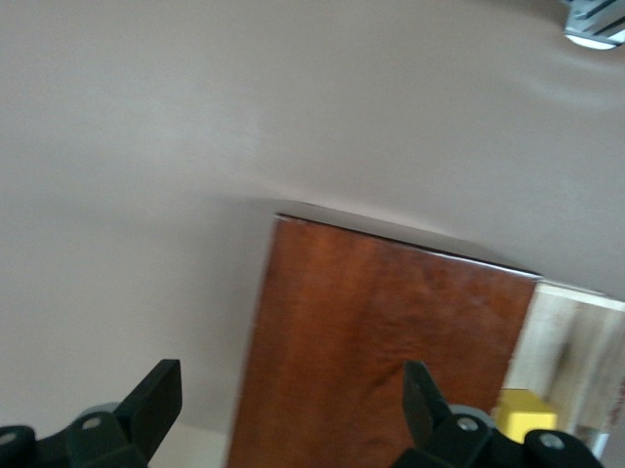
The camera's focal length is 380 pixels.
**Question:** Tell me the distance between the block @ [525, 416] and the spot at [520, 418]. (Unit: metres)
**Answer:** 0.007 m.

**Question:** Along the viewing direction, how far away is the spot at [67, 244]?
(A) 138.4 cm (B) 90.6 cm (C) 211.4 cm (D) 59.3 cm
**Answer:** D

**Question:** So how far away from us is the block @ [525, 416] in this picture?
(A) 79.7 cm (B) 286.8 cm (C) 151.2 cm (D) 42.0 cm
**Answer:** D

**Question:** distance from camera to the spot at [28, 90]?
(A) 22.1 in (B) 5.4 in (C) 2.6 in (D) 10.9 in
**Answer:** A

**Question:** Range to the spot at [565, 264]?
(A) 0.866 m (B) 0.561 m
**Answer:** B

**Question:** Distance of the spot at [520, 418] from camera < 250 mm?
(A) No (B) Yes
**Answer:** A

